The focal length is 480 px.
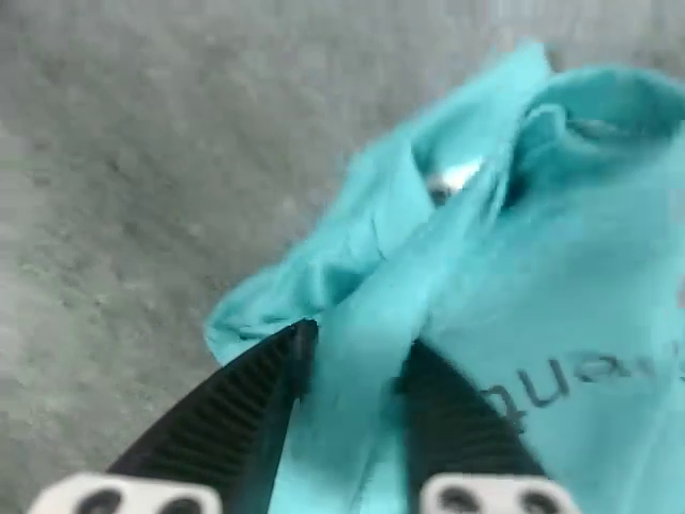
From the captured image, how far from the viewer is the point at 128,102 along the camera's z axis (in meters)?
0.128

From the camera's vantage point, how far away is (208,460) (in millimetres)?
82

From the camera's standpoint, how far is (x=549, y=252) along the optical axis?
13.0 cm

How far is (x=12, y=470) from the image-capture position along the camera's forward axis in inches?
6.82

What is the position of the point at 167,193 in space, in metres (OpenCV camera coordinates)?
(-0.053, -0.018, 0.137)

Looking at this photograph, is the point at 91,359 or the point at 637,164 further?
the point at 91,359

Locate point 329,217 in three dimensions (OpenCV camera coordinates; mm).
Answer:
(-7, -11, 137)

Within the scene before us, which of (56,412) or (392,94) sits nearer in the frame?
(392,94)

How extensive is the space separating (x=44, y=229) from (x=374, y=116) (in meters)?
0.100

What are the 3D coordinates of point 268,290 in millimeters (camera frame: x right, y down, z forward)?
(-25, 10, 139)

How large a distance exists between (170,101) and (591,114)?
107mm

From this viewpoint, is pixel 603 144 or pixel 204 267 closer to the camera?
pixel 603 144

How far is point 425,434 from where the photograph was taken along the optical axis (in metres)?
0.091

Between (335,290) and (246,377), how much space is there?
3.7 cm

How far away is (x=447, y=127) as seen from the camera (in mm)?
120

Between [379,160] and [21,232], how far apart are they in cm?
10.6

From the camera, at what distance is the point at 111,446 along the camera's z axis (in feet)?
0.559

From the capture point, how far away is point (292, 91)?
0.127 m

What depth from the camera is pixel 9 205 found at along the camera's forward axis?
138mm

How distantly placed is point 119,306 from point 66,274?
18 millimetres

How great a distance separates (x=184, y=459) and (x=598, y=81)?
12.0 centimetres
